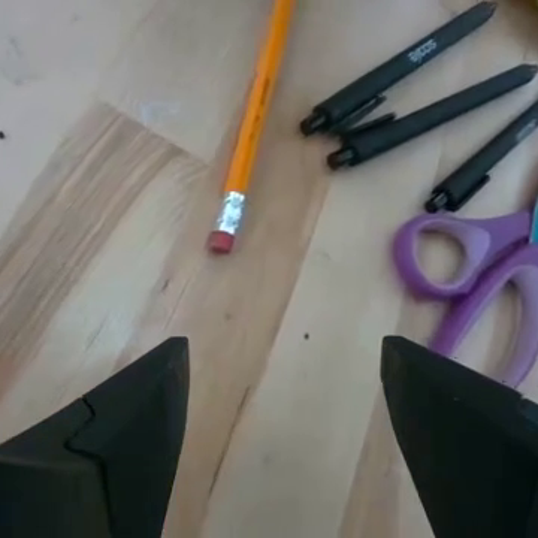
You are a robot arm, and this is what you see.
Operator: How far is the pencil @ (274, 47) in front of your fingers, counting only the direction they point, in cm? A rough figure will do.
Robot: 10 cm
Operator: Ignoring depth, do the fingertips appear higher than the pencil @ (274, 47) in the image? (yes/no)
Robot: no
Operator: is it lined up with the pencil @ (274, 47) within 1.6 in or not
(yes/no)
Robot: no
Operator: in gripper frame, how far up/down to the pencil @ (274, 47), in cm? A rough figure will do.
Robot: 7 cm up
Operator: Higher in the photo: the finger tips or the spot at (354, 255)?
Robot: the spot at (354, 255)
